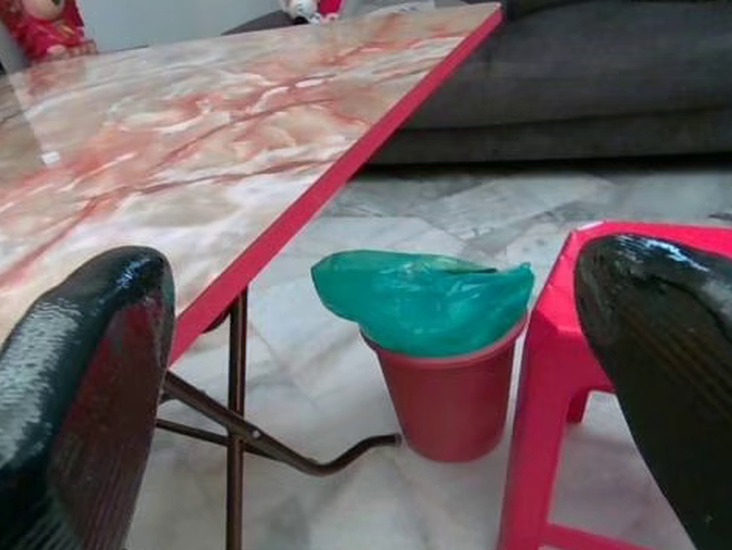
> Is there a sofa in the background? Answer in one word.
Yes
> depth from camera for the red rubbish bin at 431,345
Answer in centimetres. Use a full sentence.
The depth of the red rubbish bin at 431,345 is 87.4 cm.
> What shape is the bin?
It is a round bucket shape that narrows toward the bottom.
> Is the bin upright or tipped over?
Upright
